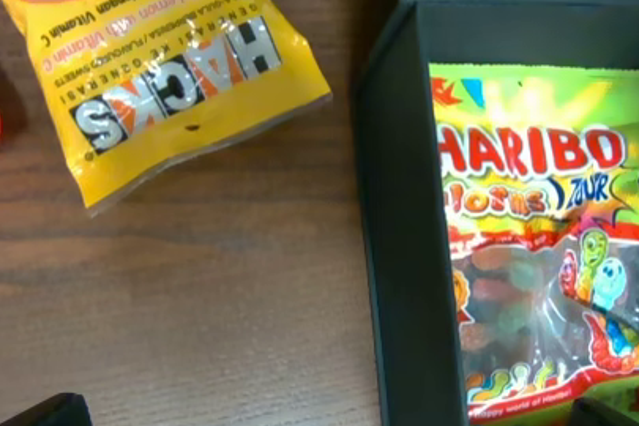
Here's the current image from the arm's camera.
### With sorted(objs, key=lambda o: -o.x), would the yellow packet near (x=172, y=60) appear after or before a detection at the image's centre column?
Options: after | before
after

### If this image had been mistakenly mirrored left-to-right, on which side of the Haribo packet near (x=545, y=125) would the yellow packet near (x=172, y=60) appear, left or right?
Options: right | left
right

### Say the Haribo packet near (x=545, y=125) is blown rightward. Does it drift toward the middle or the edge of the image?
Options: the middle | the edge
the edge

